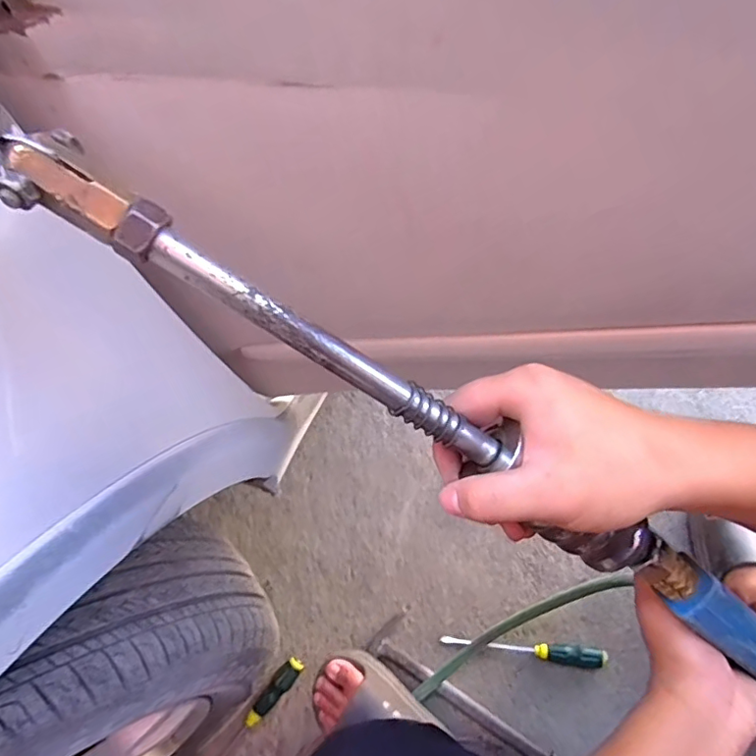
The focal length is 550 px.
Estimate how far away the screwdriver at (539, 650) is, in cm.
85.7
